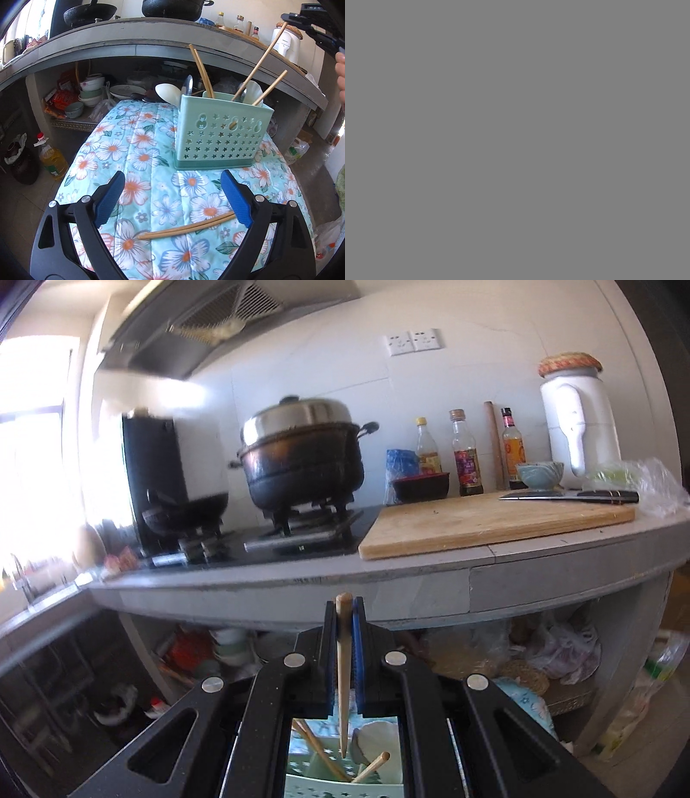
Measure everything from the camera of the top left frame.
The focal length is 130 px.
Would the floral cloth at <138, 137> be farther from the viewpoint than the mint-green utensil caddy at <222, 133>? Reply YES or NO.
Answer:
YES
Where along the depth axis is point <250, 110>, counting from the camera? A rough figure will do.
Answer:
It's roughly 20 cm from the lens.
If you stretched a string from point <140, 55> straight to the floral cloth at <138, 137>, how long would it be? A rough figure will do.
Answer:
It comes to 25 cm.
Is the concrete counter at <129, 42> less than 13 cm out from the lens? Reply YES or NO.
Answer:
NO
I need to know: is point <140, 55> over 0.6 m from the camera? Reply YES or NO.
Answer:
NO
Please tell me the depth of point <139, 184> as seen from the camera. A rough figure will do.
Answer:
It's 21 cm away.
